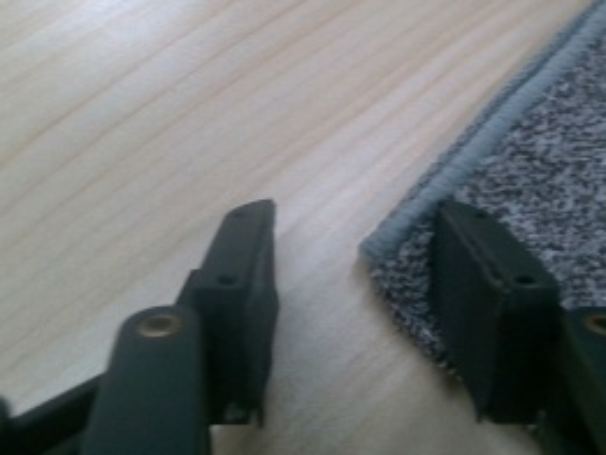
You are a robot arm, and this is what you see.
Query: Tell me the distance between the camera and the spot at pixel (168, 289). [cm] Tell me briefly.
Result: I'd say 11.0 cm.
Query: From the camera, how far is the spot at pixel (54, 298) (cm)? Tell me briefly.
Result: Maybe 10.8 cm.
Query: What depth would a depth sensor at the camera report for the spot at pixel (330, 219) (cm)? Tell me briefly.
Result: It's 11.8 cm away.
Query: Depth to the spot at pixel (588, 161), please. [cm] Tell me briefly.
Result: Maybe 10.7 cm.
Query: the depth at the spot at pixel (372, 242) (cm)? Tell me briefly.
Result: Depth: 11.0 cm.
